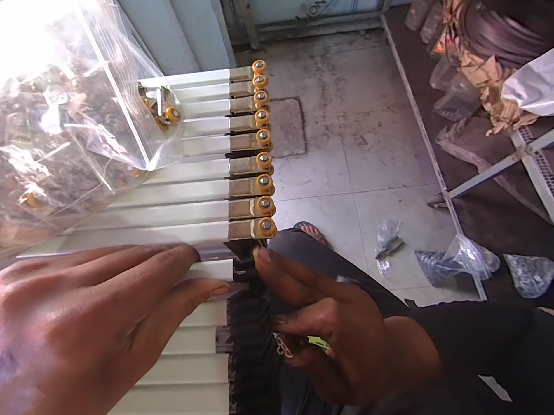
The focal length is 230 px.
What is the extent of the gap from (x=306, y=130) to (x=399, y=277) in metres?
0.938

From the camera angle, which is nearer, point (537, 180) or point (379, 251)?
point (537, 180)

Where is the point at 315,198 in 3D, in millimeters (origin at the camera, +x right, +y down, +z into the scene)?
(210, -49, 1277)

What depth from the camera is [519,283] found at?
0.873 m

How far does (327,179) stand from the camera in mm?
1285

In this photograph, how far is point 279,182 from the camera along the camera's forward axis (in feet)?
4.489

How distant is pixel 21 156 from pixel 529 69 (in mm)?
1064

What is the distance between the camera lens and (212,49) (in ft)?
4.409

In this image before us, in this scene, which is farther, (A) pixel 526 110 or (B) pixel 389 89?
(B) pixel 389 89

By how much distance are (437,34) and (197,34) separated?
1.219 meters

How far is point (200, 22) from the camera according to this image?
1.206 metres

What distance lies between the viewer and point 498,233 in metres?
0.988

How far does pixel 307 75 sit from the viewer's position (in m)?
1.504

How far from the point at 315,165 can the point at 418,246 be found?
2.219 ft

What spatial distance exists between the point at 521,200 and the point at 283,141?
44.06 inches

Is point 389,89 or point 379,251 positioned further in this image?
point 389,89

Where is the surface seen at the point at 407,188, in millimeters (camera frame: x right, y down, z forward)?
(682, -100, 1223)

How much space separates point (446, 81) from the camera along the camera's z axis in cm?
110.8

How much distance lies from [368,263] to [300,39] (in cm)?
147.5

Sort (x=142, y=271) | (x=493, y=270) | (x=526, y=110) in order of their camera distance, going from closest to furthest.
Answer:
(x=142, y=271) < (x=526, y=110) < (x=493, y=270)

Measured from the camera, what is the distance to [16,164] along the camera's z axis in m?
0.128

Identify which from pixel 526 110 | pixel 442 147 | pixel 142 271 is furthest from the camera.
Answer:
pixel 442 147

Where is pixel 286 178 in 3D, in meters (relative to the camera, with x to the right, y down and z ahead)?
(0.057, -0.169, 1.360)
